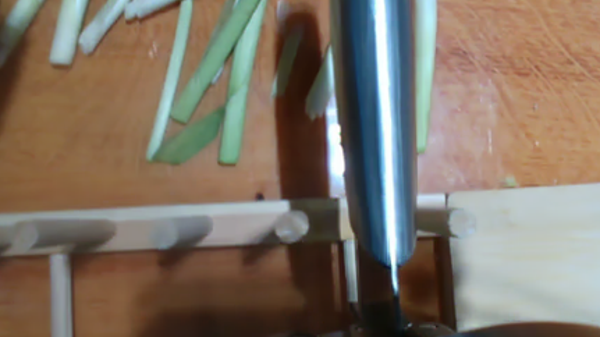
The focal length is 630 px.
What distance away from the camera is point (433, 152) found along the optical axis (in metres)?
0.296

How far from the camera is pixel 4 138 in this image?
0.292m

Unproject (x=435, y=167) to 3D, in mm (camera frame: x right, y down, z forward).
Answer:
(62, 0, 296)

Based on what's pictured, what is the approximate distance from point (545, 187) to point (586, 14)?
87 millimetres

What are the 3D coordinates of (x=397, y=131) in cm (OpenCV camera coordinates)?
(2.4, -0.9, 15.5)

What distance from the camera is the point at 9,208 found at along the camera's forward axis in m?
0.290

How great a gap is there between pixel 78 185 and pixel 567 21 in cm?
24.1

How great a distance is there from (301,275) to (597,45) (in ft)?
0.572

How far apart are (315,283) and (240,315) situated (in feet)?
0.123

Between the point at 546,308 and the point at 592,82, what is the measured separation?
107 millimetres

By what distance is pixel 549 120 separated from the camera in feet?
0.981

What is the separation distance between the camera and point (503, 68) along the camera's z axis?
30.0 cm

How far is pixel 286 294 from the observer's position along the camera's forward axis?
0.289 meters

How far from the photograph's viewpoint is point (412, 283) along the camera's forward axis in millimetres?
291

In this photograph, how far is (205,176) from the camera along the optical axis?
0.292m

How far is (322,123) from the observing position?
29.6 centimetres

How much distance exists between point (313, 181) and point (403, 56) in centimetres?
14.5

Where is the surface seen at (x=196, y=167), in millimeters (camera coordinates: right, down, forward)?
(-48, 0, 292)
